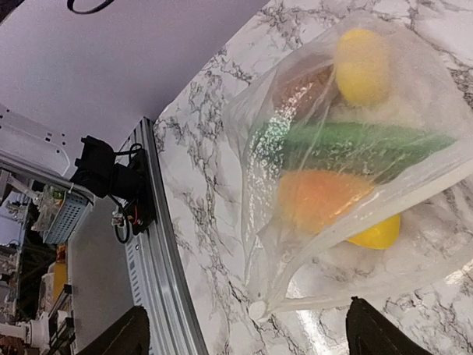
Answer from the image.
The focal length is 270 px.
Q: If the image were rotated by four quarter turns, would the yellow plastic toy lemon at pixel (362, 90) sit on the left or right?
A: Right.
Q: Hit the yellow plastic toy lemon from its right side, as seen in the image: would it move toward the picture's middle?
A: Yes.
